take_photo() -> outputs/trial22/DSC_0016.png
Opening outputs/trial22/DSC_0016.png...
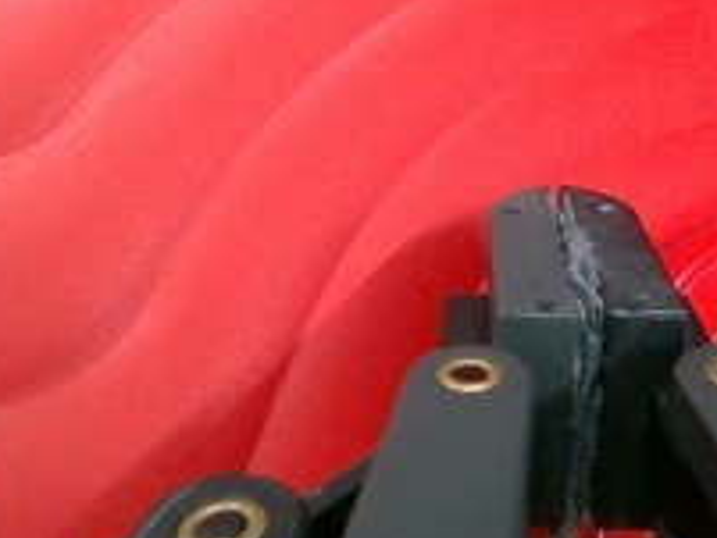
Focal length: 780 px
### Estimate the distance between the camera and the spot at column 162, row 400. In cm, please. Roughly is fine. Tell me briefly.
About 13 cm from the camera.

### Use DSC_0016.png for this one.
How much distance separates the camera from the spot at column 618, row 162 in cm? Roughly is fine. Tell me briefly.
Depth: 16 cm.

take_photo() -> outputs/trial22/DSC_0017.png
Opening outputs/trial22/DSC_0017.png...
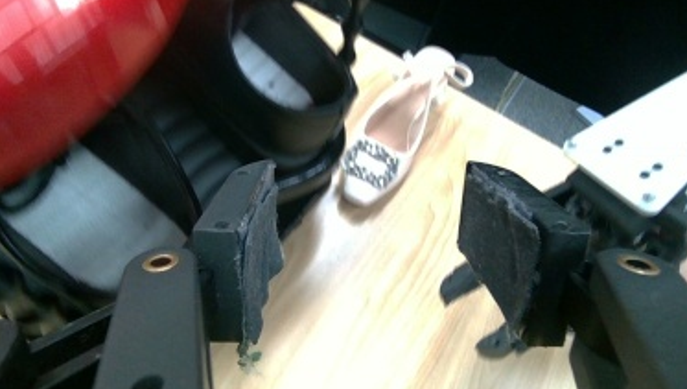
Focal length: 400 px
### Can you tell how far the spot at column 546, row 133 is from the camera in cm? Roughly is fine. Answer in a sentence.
It's about 151 cm away.

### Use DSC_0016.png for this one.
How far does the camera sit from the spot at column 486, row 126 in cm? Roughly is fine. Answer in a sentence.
The spot at column 486, row 126 sits about 16 cm away.

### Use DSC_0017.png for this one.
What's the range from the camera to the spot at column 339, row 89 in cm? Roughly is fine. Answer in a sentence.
It's roughly 31 cm from the lens.

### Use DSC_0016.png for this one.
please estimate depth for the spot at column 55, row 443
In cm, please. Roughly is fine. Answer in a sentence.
It's roughly 12 cm from the lens.

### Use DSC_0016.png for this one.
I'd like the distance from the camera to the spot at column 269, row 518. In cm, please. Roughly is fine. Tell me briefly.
Estimated at 6 cm.

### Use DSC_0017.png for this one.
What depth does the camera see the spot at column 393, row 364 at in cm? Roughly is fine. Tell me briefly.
Somewhere near 36 cm.

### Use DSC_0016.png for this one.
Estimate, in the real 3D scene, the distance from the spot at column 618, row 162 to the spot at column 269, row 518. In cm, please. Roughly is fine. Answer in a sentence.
It comes to 12 cm.

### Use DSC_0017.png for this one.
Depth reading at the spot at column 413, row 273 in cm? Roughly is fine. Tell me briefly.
About 41 cm.

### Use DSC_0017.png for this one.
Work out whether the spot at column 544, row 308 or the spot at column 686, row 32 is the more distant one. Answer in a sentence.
The spot at column 686, row 32 lies farther out.

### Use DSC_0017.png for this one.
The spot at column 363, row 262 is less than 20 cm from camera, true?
No

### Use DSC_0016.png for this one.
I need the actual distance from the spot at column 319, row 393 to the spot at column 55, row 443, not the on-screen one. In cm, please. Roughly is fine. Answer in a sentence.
They're about 4 cm apart.

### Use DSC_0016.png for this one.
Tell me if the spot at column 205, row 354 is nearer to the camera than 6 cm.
No

